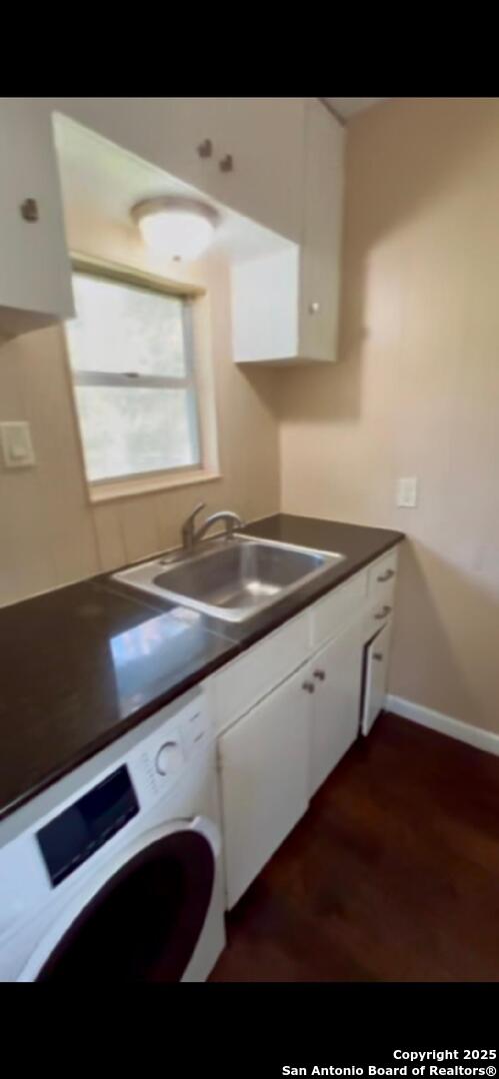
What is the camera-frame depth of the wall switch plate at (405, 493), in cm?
170.7
